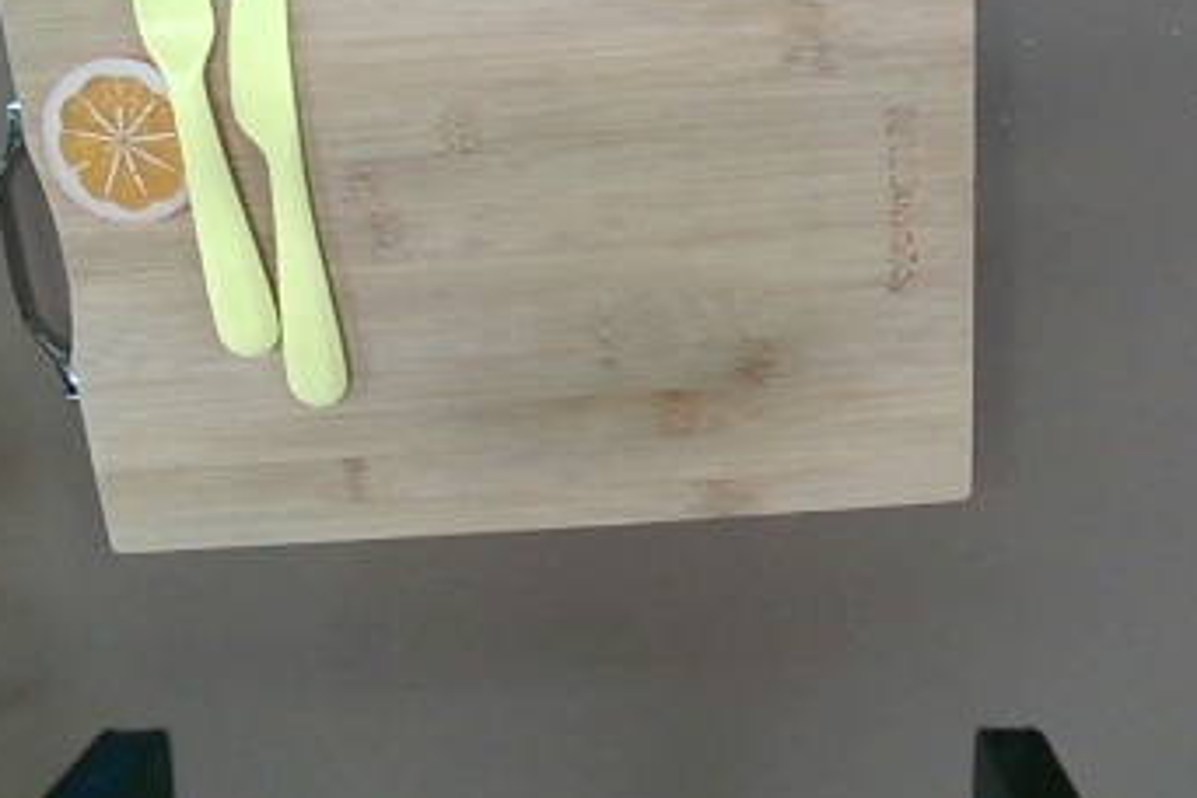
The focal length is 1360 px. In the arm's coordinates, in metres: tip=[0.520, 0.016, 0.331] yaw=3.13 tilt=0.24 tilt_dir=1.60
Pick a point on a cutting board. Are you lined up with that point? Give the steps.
Cutting board: at (638, 117)
Going straight down, the gripper lands at: (622, 126)
Gap right in the picture ≈ 0.006 m
Gap up in the picture ≈ 0.004 m
Picture right, in the arm's axes = (cos(yaw), sin(yaw)) = (cos(3.13), sin(3.13)) = (-1.000, 0.012)
Picture up, in the arm's axes = (-sin(yaw), cos(yaw)) = (-0.012, -1.000)
Move = gap right × picture right + gap up × picture up = 0.006 × (-1.000, 0.012) + 0.004 × (-0.012, -1.000) = (-0.006, -0.004) m
New position = tip + move = (0.520, 0.016) + (-0.006, -0.004) = (0.514, 0.012) m
Length of the move = √((-0.006)² + (-0.004)²) = 0.007 m
Lined up (within 0.02 m)? 0.007 < 0.02, so yes
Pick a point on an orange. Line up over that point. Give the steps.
Orange: at (110, 124)
Going straight down, the gripper lands at: (622, 126)
Gap right in the picture ≈ -0.174 m
Gap up in the picture ≈ 0.006 m
Picture right, in the arm's axes = (cos(yaw), sin(yaw)) = (cos(3.13), sin(3.13)) = (-1.000, 0.012)
Picture up, in the arm's axes = (-sin(yaw), cos(yaw)) = (-0.012, -1.000)
Move = gap right × picture right + gap up × picture up = -0.174 × (-1.000, 0.012) + 0.006 × (-0.012, -1.000) = (0.174, -0.008) m
New position = tip + move = (0.520, 0.016) + (0.174, -0.008) = (0.694, 0.008) m
Length of the move = √(0.174² + (-0.008)²) = 0.174 m
Lined up already (within 0.02 m)? 0.174 ≥ 0.02, so no
